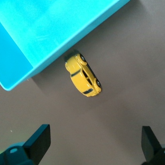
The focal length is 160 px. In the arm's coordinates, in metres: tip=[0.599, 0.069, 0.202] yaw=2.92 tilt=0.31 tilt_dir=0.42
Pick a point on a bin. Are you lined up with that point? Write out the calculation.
Bin: at (21, 72)
Where the gripper would land: (123, 78)
Gap right in the image ~ -0.245 m
Gap up in the image ~ 0.015 m
Image right, in the arm's axes = (cos(yaw), sin(yaw)) = (cos(2.92), sin(2.92)) = (-0.976, 0.220)
Image up, in the arm's axes = (-sin(yaw), cos(yaw)) = (-0.220, -0.976)
Move = gap right * image right + gap up * image up = -0.245 * (-0.976, 0.220) + 0.015 * (-0.220, -0.976) = (0.236, -0.069) m
New position = tip + move = (0.599, 0.069) + (0.236, -0.069) = (0.835, 0.000) m
Distance to move = sqrt(0.236**2 + (-0.069)**2) = 0.246 m
Lined up (within 0.02 m)? 0.246 >= 0.02, so no
